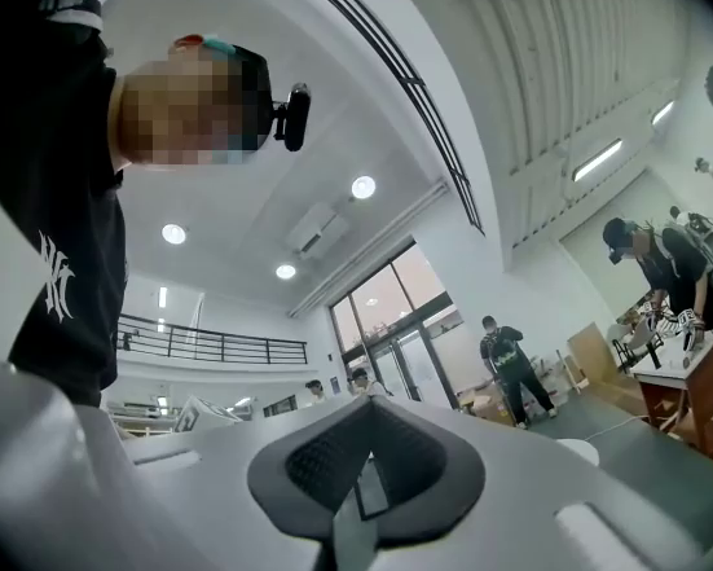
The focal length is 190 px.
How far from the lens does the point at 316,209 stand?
4.50m

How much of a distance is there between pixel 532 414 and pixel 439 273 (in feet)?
10.43

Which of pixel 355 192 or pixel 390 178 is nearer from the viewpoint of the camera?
pixel 355 192

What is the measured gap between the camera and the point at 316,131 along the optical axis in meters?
3.66

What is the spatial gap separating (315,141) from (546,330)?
234.31 inches

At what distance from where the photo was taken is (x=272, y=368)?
4762 mm

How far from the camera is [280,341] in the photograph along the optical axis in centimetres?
568.4

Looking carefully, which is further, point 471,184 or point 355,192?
point 355,192

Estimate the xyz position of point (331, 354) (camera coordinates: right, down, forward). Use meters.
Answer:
(-0.739, 2.014, 5.509)

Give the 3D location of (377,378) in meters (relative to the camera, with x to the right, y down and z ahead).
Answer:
(0.513, 2.400, 4.662)

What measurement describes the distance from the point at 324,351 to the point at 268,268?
3229 millimetres

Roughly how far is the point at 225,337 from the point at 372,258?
451.8 centimetres

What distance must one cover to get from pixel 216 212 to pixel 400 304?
5.33 metres

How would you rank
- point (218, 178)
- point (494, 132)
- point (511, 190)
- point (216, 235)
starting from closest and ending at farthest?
point (494, 132) < point (511, 190) < point (218, 178) < point (216, 235)

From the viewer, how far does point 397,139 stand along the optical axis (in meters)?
4.08

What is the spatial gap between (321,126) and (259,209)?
2.53 meters

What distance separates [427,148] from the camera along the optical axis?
3.49 metres

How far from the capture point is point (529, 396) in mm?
1931

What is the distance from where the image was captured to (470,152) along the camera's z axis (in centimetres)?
139.9

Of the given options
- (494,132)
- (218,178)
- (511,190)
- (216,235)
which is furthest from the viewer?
(216,235)

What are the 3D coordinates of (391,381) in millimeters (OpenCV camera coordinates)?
(847, 2378, 4443)

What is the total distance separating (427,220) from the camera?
4608 millimetres

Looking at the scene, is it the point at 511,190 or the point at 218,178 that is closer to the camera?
the point at 511,190
